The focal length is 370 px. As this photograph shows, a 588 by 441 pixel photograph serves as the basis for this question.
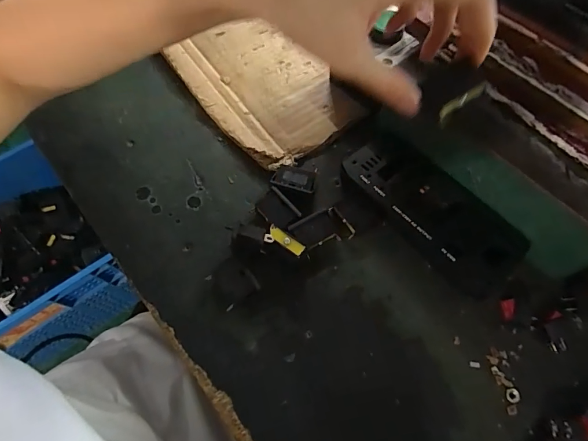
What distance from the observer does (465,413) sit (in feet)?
0.791

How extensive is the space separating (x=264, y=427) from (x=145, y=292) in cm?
12.7

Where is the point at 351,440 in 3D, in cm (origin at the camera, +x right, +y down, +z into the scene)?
(3.7, 14.0, 23.7)

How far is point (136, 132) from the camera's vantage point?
1.112ft

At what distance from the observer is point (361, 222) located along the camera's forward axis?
0.294m

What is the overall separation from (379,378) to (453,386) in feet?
0.160

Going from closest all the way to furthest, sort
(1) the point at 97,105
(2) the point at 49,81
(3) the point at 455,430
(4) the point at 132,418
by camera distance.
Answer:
1. (3) the point at 455,430
2. (2) the point at 49,81
3. (4) the point at 132,418
4. (1) the point at 97,105

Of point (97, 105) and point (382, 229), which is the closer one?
point (382, 229)

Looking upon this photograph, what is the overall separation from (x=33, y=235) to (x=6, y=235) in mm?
53

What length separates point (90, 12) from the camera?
0.233 m

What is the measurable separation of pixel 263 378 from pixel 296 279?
73 mm

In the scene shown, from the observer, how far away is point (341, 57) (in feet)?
0.664

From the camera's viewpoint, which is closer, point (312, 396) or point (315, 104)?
point (312, 396)

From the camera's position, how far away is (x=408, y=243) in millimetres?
287

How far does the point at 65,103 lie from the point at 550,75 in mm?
391

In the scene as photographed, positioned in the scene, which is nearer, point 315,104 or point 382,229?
point 382,229

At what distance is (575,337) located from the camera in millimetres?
260

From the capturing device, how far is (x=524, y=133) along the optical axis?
0.253 metres

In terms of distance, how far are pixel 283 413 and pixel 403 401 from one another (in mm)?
79

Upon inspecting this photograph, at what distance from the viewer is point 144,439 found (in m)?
0.295

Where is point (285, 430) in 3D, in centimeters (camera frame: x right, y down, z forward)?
(-0.5, 13.5, 23.9)

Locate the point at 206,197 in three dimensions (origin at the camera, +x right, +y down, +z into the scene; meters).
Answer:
(-0.074, -0.020, 0.314)

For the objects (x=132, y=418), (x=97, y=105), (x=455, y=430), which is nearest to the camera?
(x=455, y=430)
